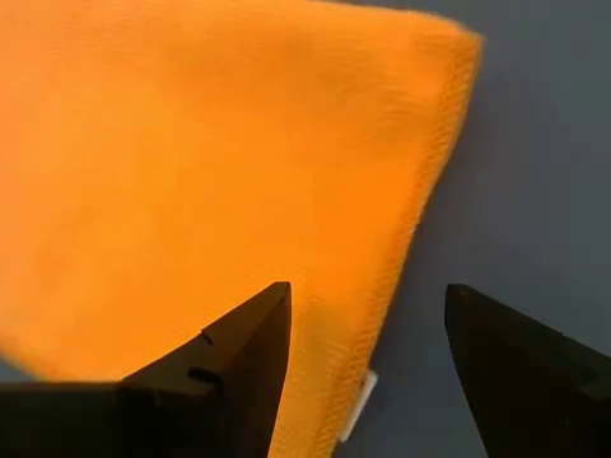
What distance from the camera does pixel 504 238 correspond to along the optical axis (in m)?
0.122

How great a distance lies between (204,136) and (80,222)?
0.063 meters

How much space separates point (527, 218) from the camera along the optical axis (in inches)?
4.74

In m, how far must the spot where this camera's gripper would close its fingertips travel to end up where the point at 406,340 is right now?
0.030

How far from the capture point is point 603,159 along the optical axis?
115mm

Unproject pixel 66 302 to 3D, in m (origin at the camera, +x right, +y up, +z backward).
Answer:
(-0.093, -0.029, -0.165)

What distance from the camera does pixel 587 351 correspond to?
6.6 centimetres

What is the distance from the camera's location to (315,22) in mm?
134

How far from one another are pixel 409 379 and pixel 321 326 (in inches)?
1.26

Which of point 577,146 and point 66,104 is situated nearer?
point 577,146

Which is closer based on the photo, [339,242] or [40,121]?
[339,242]

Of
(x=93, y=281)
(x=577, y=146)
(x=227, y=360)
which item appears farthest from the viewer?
(x=93, y=281)

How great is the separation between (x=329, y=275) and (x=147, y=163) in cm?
8.4

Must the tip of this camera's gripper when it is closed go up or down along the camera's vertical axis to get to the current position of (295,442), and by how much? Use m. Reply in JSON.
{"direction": "down", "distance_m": 0.047}

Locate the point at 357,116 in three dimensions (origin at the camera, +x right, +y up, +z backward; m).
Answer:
(0.017, 0.036, -0.131)

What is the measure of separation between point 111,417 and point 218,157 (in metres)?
0.123

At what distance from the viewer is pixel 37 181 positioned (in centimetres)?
17.9

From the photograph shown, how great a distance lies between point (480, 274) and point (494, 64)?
68 mm

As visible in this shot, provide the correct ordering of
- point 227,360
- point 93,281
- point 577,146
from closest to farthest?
point 227,360 < point 577,146 < point 93,281

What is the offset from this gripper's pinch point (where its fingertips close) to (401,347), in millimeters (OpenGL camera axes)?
(14, -19, -20)

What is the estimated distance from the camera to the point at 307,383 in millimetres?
127

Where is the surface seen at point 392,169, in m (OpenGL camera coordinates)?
(0.027, 0.018, -0.127)

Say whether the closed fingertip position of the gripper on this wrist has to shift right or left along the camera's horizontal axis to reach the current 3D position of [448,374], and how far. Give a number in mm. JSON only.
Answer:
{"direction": "right", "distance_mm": 27}

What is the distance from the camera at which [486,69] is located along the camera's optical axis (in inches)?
5.14

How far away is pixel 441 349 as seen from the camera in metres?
0.123

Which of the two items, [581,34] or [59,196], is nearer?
[581,34]
